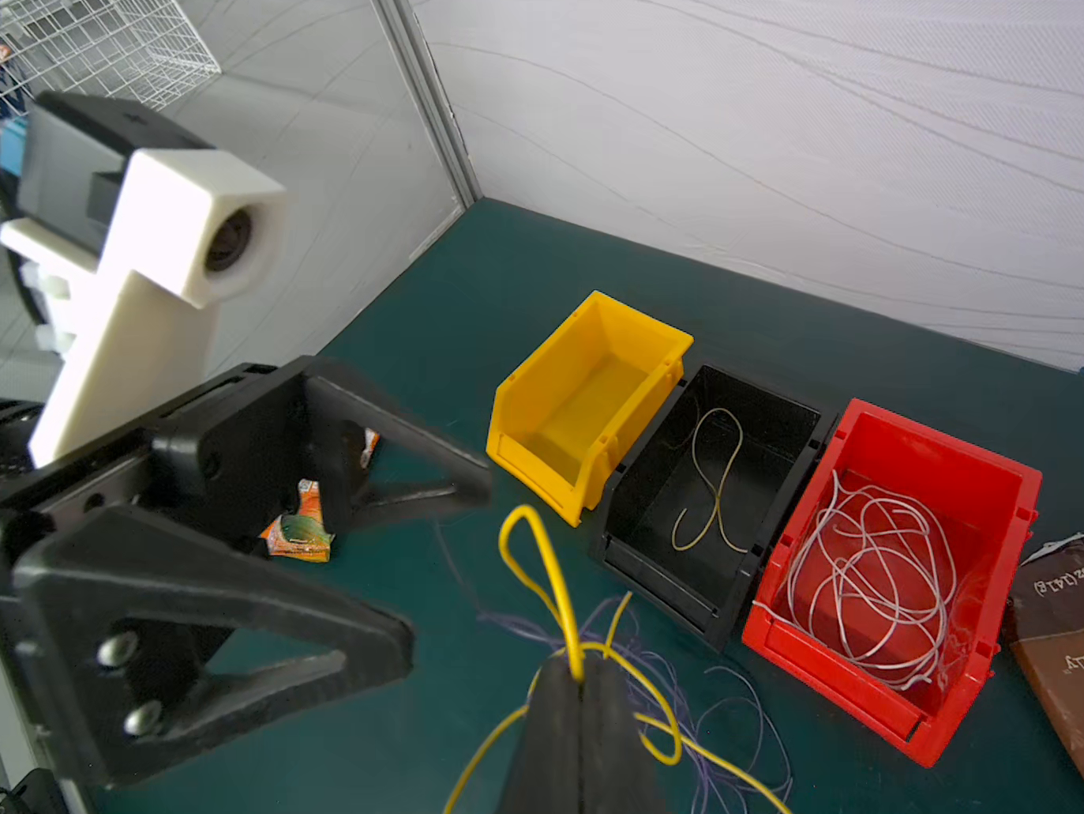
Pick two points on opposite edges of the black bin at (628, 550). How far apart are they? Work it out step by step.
True span ≈ 19.0 cm
Edge pixels: (649, 600), (755, 384)
Span in pixels = √((755 - 649)² + (600 - 384)²) = 241 px
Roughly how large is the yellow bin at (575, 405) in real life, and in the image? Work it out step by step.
True span ≈ 18.7 cm
Edge pixels: (523, 481), (637, 311)
Span in pixels = √((637 - 523)² + (481 - 311)²) = 205 px
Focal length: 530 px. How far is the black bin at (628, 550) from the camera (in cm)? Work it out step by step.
Distance = focal length × true span / span in pixels = 530 × 19.0 / 241 = 41.8 cm
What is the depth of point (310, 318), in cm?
72.0
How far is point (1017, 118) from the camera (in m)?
0.402
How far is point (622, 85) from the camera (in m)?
0.607
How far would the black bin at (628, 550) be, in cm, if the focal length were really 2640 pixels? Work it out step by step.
Distance = focal length × true span / span in pixels = 2640 × 19.0 / 241 = 208.1 cm
